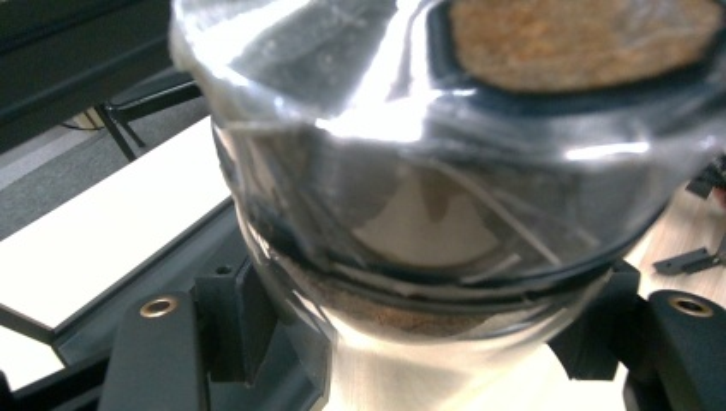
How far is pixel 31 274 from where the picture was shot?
34.9 centimetres

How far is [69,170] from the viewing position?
1.226m

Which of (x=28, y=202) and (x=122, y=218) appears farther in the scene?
(x=28, y=202)

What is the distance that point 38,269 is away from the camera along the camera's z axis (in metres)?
0.353

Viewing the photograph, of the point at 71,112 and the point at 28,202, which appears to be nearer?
the point at 71,112

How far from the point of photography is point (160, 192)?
1.360ft

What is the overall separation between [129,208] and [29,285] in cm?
10.7

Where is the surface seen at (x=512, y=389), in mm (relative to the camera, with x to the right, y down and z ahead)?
(117, 143, 288)

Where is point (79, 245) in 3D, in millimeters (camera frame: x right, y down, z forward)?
(-285, 40, 371)

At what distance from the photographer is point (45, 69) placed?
0.194 metres

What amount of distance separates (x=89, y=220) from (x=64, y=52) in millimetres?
251

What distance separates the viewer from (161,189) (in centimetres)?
41.7

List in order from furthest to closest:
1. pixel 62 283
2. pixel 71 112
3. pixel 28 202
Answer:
1. pixel 28 202
2. pixel 62 283
3. pixel 71 112

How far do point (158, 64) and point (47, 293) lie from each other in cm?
25.5

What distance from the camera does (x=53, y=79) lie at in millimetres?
198

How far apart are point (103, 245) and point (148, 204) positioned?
5.9cm

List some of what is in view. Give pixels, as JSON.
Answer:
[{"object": "jar", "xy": [446, 172]}]

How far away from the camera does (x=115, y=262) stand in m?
0.360
